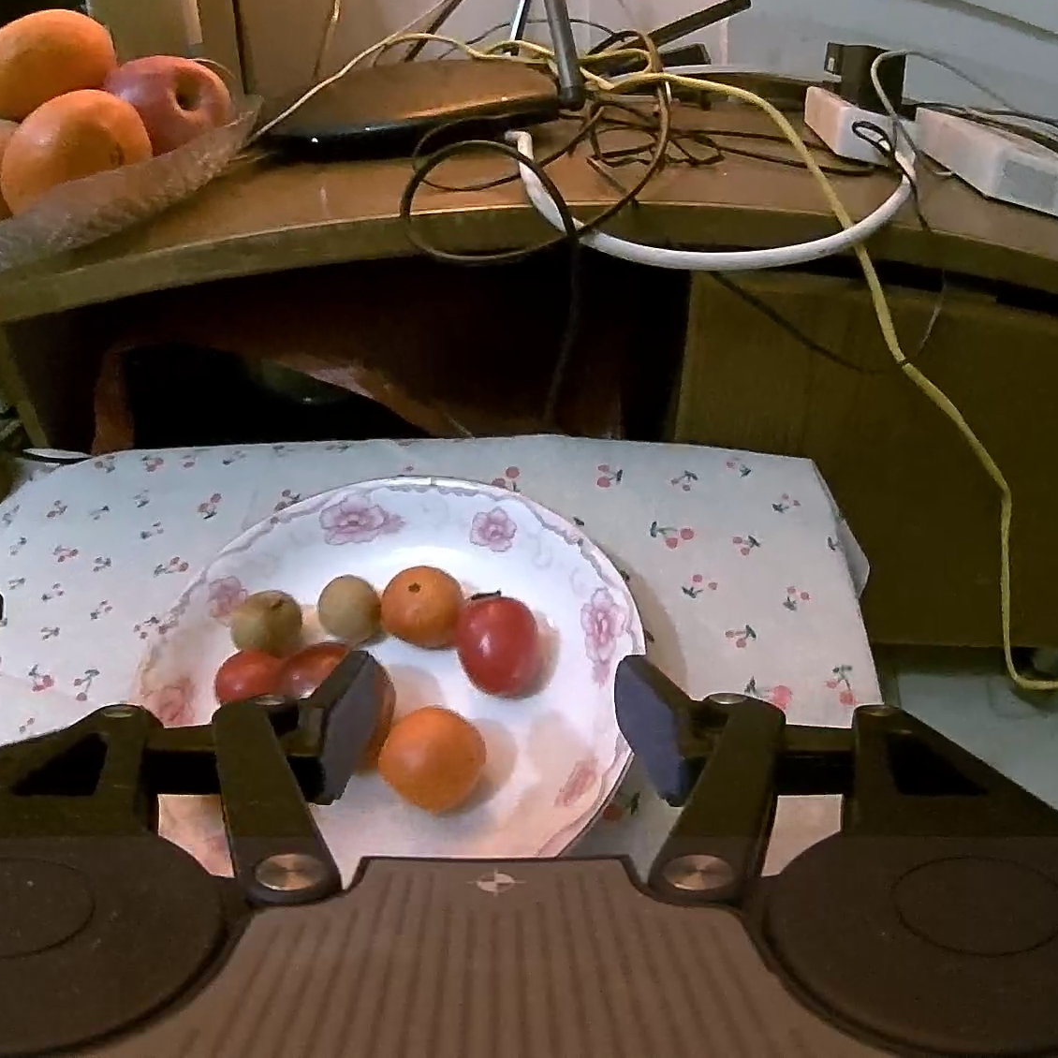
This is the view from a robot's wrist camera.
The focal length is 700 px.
Would the left arm have the shorter reach to the kiwi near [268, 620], if arms stood at the photo's left and right edges?
yes
In a list sorted by decreasing x-coordinate, would an object exactly at the image centre come before or after the apple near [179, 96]?
before
To push the kiwi aside, should the gripper travel along the left or right part of the frame?
left
If the robot clears objects from left to right in the image, which does it pick first, the big red tomato near [496, 628] or the apple?
the apple
Moving your eyes upward from the bottom of the picture, which do you hit first: the big red tomato near [496, 628] or the apple?
the big red tomato
